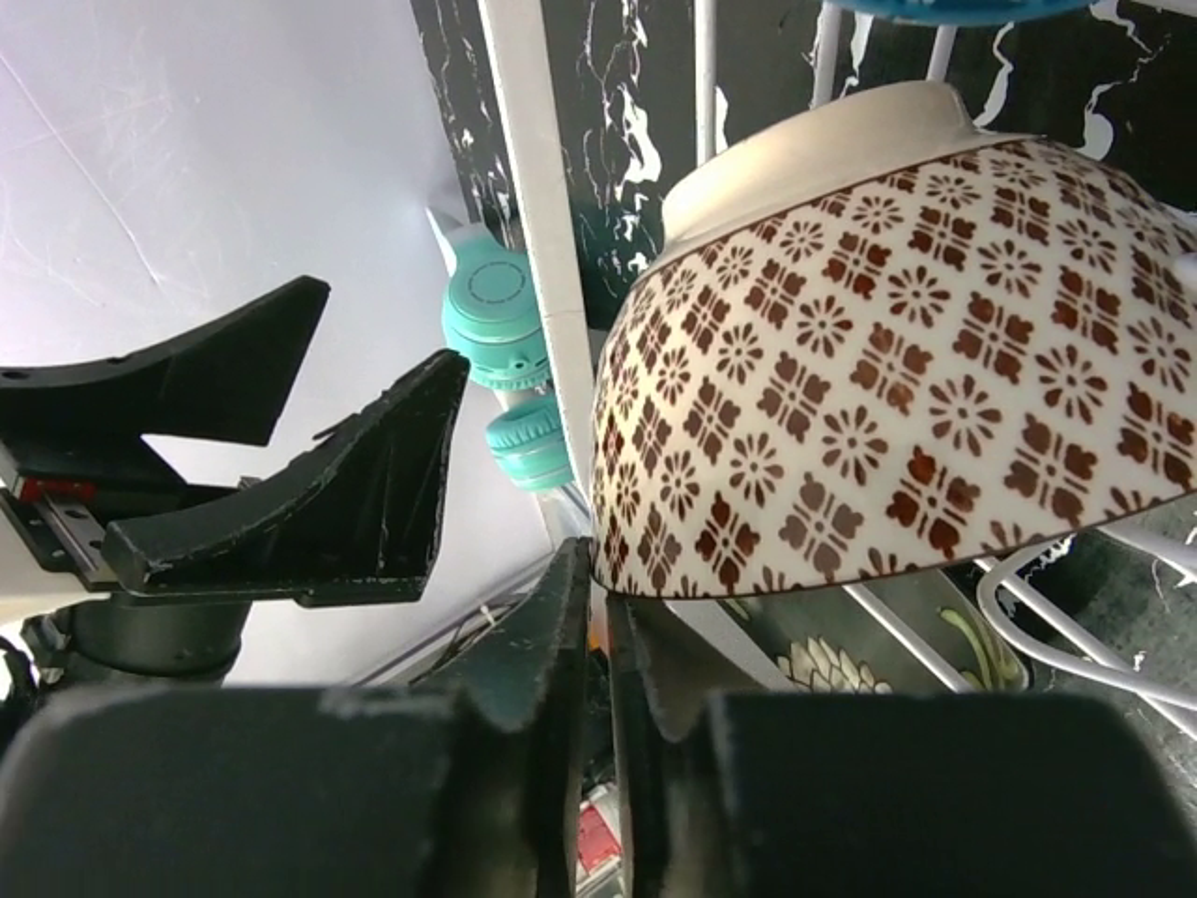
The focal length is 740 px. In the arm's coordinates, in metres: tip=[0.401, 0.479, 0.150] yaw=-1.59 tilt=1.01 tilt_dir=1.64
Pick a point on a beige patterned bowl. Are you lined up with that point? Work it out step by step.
Beige patterned bowl: at (904, 347)
Where the gripper would land, going straight down: (1030, 306)
Error right in the picture ≈ 0.027 m (measured parallel to the ground, though from here the point appears left of the landing spot)
Error up in the picture ≈ 0.066 m (measured parallel to the ground, though from here the point appears below the landing spot)
Picture right, in the arm's axes = (cos(yaw), sin(yaw)) = (cos(-1.59), sin(-1.59)) = (-0.019, -1.000)
Picture up, in the arm's axes = (-sin(yaw), cos(yaw)) = (1.000, -0.019)
Move = error right * picture right + error up * picture up = 0.027 * (-0.019, -1.000) + 0.066 * (1.000, -0.019) = (0.065, -0.028) m
New position = tip + move = (0.401, 0.479) + (0.065, -0.028) = (0.466, 0.451) m
Distance to move = sqrt(0.065^2 + (-0.028)^2) = 0.071 m
Lined up (within 0.02 m)? 0.071 >= 0.02, so no
